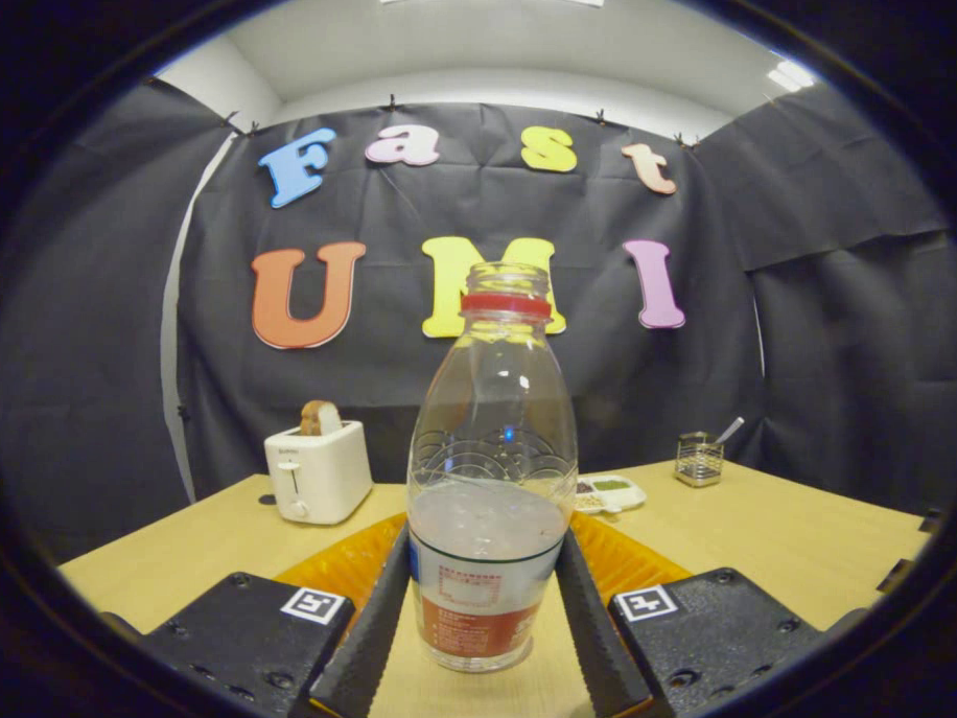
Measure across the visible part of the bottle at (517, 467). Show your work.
True span ≈ 5.6 cm
Edges: (409, 467), (576, 467)
Apparent span = 576 - 409 = 167 px
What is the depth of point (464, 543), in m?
0.097
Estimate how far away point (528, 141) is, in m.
0.832
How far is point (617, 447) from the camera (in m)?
0.801
